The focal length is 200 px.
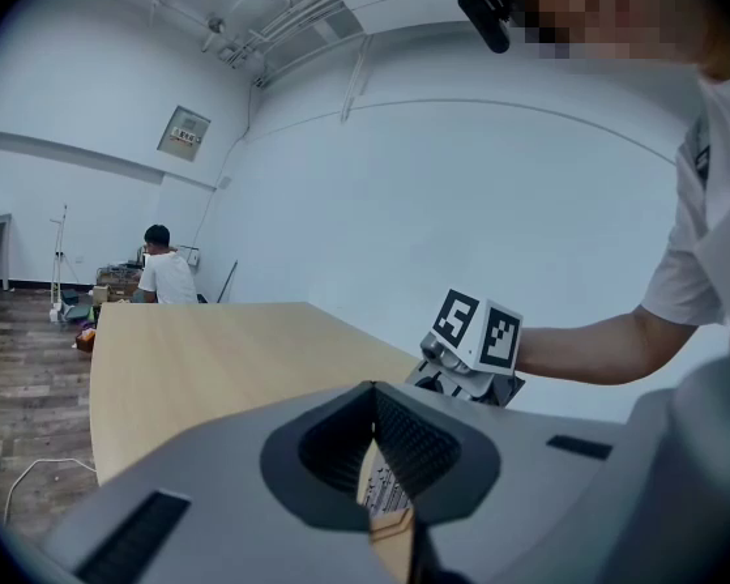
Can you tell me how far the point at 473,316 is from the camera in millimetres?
177

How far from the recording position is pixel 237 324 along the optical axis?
676 millimetres

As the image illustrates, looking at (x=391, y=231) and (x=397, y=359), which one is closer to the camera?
(x=397, y=359)

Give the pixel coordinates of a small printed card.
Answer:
(389, 498)

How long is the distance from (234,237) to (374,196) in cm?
163.8

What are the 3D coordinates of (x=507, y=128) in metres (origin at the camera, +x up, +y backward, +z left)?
(0.809, -0.666, -0.710)

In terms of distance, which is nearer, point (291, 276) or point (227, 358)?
point (227, 358)

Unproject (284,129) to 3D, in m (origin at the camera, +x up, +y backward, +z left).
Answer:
(1.567, -1.497, 0.798)

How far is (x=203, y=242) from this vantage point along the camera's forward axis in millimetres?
2202

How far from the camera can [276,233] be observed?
4.784ft

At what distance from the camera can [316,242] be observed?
1.240 meters

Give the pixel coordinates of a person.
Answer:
(166, 275)

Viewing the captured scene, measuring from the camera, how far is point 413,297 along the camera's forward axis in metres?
0.940

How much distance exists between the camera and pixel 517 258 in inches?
27.80

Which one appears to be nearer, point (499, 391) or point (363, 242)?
point (499, 391)

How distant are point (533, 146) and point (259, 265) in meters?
2.005

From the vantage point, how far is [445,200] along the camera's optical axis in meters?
0.847

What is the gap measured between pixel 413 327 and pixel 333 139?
137.9 cm

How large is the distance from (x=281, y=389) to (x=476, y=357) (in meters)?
0.467
